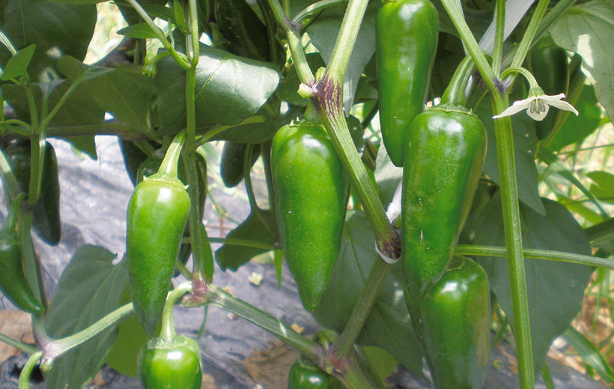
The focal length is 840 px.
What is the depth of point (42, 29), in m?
0.480
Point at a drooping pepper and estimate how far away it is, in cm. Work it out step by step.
Position in the image: (439, 184)
Edge pixels: (417, 296), (466, 58)
Size in pixels = sqrt((466 - 417)^2 + (296 - 58)^2) = 243 px
Actual size ≈ 9.6 cm
Depth = focal length * actual size / size in pixels = 840 * 9.6 / 243 = 33.2 cm
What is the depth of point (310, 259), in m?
0.350
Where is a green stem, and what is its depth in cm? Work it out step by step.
Position in the image: (263, 321)
Edge pixels: (208, 291), (320, 354)
Size in pixels = sqrt((320 - 208)^2 + (354 - 291)^2) = 129 px
Actual size ≈ 6.4 cm
Depth = focal length * actual size / size in pixels = 840 * 6.4 / 129 = 41.7 cm
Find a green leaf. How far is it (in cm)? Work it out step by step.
Position in the image: (540, 274)
Edge pixels: (520, 205), (538, 371)
Size in pixels = sqrt((538 - 520)^2 + (371 - 205)^2) = 167 px
Actual size ≈ 8.4 cm
Depth = focal length * actual size / size in pixels = 840 * 8.4 / 167 = 42.3 cm
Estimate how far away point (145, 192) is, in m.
0.349
